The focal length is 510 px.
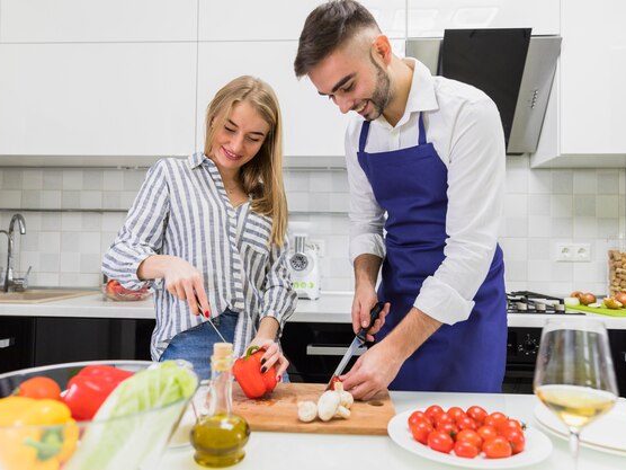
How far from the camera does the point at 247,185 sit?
1.38 meters

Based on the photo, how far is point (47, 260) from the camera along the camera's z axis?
8.21 feet

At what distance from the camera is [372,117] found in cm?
121

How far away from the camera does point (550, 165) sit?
7.63ft

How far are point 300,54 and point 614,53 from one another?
1.54 metres

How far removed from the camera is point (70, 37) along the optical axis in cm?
213

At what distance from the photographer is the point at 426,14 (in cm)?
207

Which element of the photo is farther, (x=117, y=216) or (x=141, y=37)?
(x=117, y=216)

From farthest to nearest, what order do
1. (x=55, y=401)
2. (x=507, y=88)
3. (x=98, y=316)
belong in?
1. (x=507, y=88)
2. (x=98, y=316)
3. (x=55, y=401)

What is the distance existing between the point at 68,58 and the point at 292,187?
111cm

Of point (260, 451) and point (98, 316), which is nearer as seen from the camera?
point (260, 451)

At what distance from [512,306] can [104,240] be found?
6.21 feet

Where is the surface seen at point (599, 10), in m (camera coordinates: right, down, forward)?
(1.14, -0.89, 2.02)

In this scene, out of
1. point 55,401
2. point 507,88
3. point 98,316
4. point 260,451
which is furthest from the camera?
point 507,88

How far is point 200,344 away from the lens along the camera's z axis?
119 centimetres

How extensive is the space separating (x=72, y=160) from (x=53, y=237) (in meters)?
0.45

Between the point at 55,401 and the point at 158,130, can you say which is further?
the point at 158,130

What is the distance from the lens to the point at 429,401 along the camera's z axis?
93cm

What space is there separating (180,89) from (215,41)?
25 centimetres

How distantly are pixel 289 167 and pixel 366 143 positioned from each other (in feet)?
3.59

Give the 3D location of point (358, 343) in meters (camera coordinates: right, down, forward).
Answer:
(0.11, 0.26, 1.23)

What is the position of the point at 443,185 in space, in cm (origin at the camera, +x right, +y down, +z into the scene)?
(31, -12, 123)

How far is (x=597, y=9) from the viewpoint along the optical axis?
2025mm
